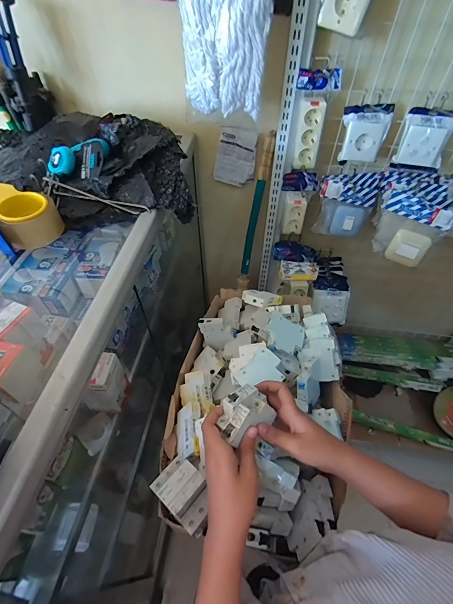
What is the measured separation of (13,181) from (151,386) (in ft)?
2.297

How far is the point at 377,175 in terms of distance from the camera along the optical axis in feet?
2.708

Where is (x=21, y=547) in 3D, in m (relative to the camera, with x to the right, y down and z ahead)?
(-0.306, 0.367, 0.452)

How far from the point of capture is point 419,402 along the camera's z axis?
1.322 m

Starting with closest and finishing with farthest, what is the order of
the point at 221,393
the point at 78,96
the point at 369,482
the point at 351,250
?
the point at 369,482
the point at 221,393
the point at 78,96
the point at 351,250

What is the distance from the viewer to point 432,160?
30.44 inches

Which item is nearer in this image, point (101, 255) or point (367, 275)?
point (101, 255)

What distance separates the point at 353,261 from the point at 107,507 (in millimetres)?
1111

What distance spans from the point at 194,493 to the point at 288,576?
13.2 centimetres

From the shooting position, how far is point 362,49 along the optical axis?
682mm

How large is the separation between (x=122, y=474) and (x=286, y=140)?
107.9cm

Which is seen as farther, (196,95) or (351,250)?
(351,250)

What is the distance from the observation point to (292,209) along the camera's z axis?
0.883 meters

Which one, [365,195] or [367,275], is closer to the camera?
[365,195]

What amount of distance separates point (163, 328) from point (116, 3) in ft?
3.030

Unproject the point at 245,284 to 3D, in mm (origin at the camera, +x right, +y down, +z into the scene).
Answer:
(70, -65, 1111)

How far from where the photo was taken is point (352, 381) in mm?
1355

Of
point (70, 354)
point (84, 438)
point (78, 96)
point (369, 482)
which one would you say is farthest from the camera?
point (78, 96)

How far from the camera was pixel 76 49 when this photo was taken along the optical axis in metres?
0.778

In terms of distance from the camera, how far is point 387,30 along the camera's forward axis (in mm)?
645

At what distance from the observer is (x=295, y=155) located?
31.55 inches

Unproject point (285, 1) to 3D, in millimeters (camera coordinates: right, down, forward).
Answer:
(119, -608, 611)

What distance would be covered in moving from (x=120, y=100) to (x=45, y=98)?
194 mm
